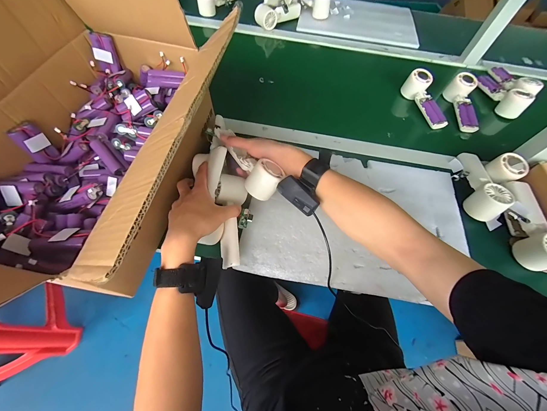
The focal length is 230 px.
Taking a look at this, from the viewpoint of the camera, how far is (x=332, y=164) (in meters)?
0.516

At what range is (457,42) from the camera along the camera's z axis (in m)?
0.815

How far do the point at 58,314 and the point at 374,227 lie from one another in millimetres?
1175

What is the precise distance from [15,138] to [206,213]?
0.309 meters

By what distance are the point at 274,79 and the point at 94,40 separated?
0.640 m

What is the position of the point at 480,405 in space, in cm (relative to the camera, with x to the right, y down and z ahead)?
(17.7, 17.1, 20.0)

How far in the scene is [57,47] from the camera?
0.398 meters

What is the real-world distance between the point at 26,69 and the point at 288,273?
1.707 ft

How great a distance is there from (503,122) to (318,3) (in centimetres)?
66.3

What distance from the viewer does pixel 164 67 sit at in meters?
0.458

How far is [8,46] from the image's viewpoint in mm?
336

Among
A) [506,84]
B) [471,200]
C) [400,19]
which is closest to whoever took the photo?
[471,200]

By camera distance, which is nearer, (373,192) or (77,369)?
(373,192)

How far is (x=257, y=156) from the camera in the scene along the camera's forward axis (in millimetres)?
429

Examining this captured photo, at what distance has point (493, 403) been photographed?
0.194 meters

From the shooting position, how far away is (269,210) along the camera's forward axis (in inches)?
17.62

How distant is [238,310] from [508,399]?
0.468 metres

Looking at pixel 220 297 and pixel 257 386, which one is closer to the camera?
pixel 257 386

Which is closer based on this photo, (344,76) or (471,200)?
(471,200)

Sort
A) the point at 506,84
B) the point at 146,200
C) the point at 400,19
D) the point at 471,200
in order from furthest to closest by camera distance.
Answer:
1. the point at 400,19
2. the point at 506,84
3. the point at 471,200
4. the point at 146,200

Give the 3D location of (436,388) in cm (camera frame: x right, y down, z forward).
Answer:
(15.9, 17.7, 22.7)

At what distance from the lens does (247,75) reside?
0.937 meters

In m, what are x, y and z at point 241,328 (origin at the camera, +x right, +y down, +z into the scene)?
(-0.073, 0.281, 0.535)
